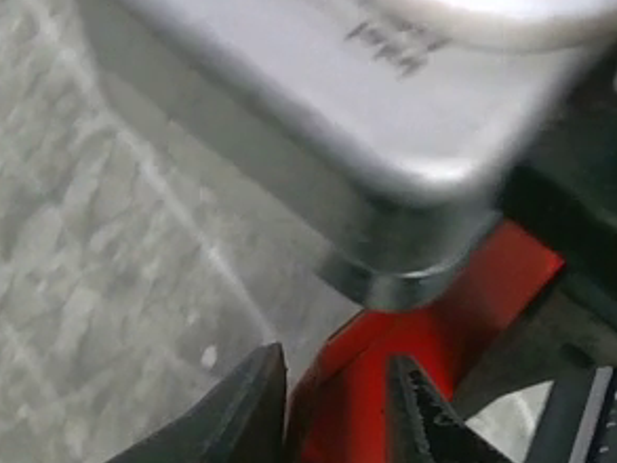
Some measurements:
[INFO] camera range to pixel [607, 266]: 6.0 cm
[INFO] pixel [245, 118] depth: 6.2 cm
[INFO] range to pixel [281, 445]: 15.1 cm
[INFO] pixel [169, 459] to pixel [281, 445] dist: 6.0 cm
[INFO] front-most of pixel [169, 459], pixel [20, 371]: Pixel [169, 459]
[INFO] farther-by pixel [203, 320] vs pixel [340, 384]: 14.2 cm
